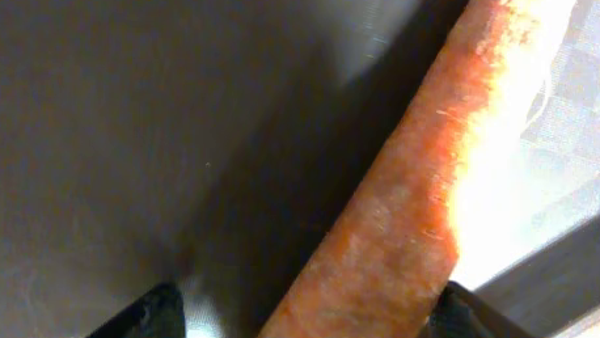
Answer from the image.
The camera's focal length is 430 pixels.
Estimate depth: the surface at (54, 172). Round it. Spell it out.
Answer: Nine centimetres.
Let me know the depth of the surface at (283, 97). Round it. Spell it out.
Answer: Nine centimetres.
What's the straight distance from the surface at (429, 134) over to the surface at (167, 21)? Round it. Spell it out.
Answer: Six centimetres.
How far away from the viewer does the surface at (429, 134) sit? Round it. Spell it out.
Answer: Eight centimetres.
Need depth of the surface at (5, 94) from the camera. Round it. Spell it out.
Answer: Eight centimetres.
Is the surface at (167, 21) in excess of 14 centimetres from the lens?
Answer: No.
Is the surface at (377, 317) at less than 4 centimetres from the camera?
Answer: No.
